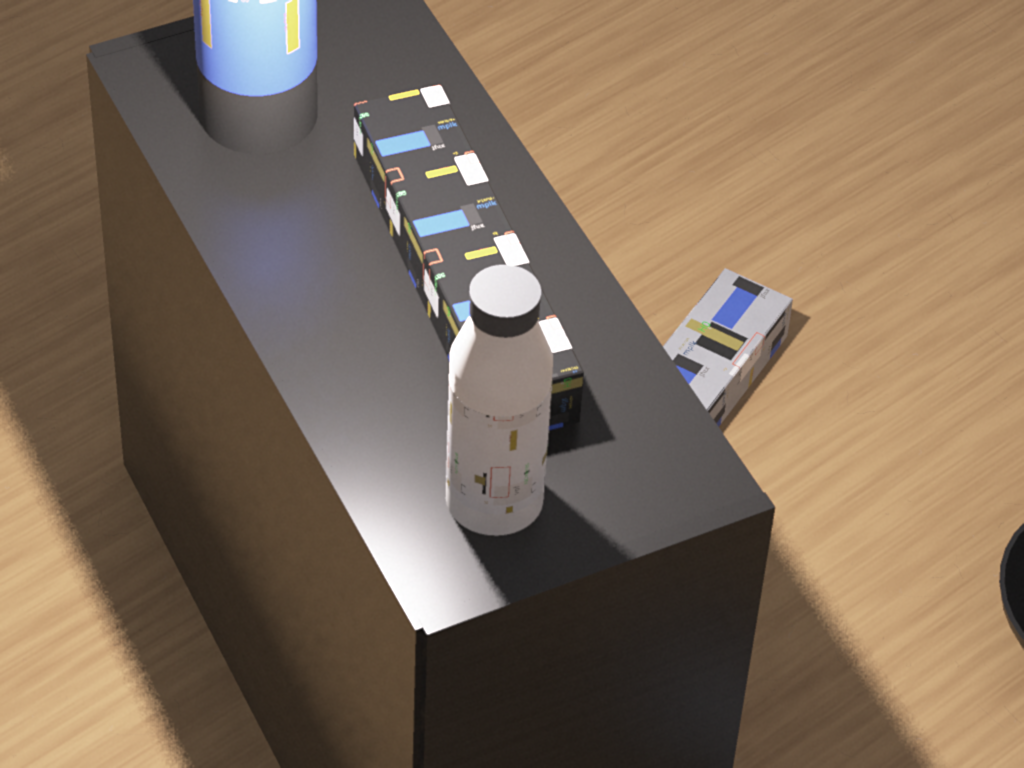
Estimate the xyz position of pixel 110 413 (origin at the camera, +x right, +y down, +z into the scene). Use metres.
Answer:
(-0.244, 0.018, 1.820)

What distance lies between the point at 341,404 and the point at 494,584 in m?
0.13

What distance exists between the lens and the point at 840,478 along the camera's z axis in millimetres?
1808

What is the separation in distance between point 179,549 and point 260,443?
10.79 inches

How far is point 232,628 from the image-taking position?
165.6cm

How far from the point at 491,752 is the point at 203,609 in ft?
1.16

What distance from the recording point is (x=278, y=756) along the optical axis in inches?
64.96

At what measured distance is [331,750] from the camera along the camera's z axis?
5.016 ft

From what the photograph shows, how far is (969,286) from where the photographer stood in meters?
1.92

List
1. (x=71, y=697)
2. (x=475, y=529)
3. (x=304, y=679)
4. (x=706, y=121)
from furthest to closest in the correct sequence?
1. (x=706, y=121)
2. (x=71, y=697)
3. (x=304, y=679)
4. (x=475, y=529)

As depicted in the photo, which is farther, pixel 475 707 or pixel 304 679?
pixel 304 679

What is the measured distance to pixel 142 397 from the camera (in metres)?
1.68

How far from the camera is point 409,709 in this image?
1.36m

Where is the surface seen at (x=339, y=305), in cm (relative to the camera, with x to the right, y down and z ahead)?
(-8.3, -3.8, 143.7)

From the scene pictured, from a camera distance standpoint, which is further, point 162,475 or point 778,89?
point 778,89

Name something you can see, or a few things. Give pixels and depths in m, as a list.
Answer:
- box (448, 221): 1.426 m

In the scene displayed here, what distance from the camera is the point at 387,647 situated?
1.36m

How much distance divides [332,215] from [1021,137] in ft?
2.27
